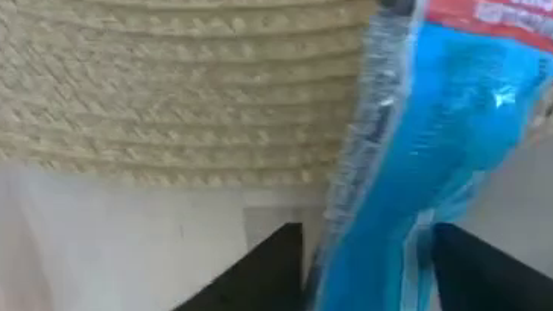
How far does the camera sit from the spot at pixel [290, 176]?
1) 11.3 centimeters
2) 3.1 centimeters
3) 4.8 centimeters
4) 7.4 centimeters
1
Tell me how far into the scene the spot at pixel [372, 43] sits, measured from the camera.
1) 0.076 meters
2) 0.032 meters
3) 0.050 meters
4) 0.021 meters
1
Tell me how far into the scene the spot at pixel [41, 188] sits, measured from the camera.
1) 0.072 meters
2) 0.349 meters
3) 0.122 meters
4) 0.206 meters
3
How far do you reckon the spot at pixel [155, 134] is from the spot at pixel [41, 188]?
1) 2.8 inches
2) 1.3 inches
2
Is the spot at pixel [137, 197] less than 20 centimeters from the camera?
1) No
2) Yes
2
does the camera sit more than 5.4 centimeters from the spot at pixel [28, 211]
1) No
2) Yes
2
